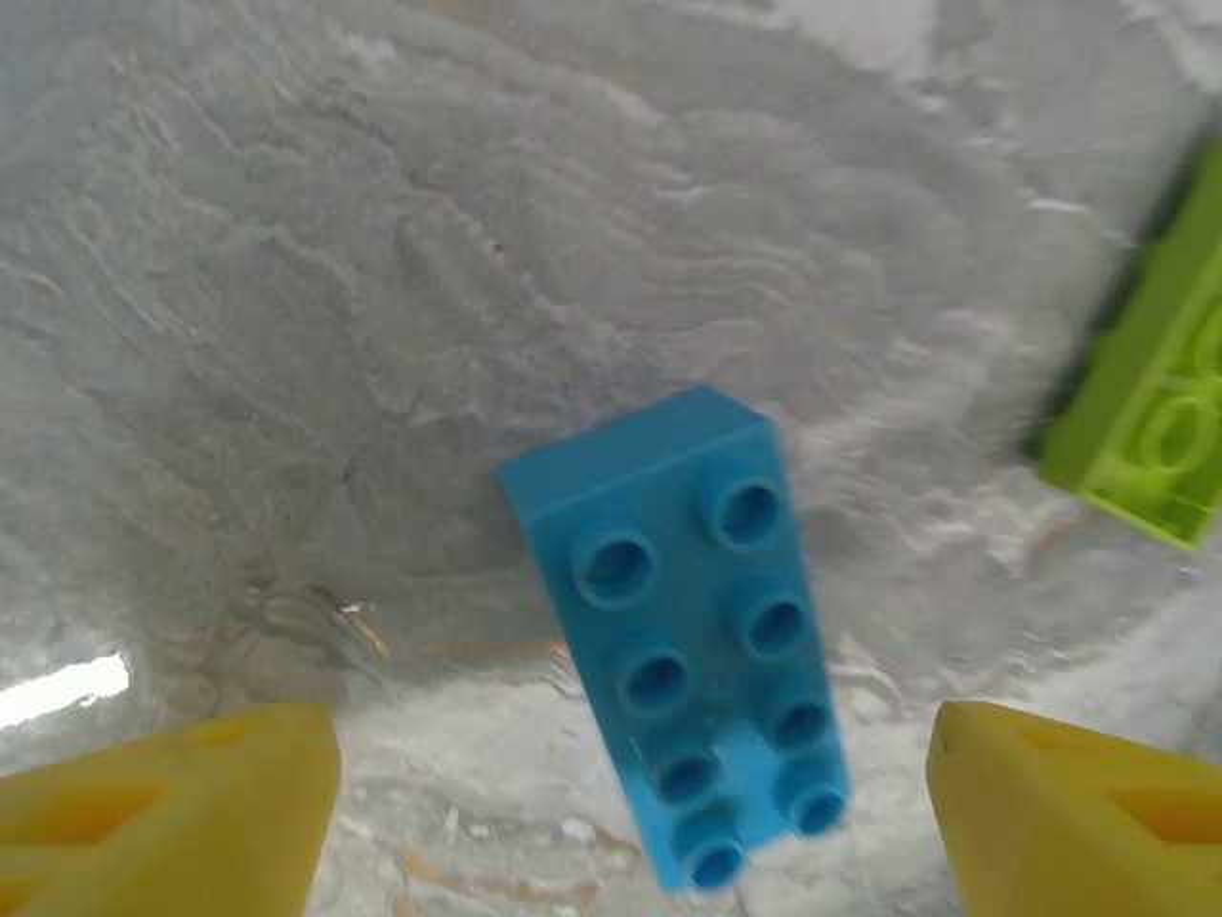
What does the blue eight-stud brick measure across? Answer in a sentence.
To grasp the blue eight-stud brick, the gripper must open about 30 mm.
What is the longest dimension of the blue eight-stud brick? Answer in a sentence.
The span of the blue eight-stud brick along its longest direction is 65 mm.
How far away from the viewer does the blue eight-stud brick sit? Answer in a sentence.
From the lens, the blue eight-stud brick is about 91 mm away.
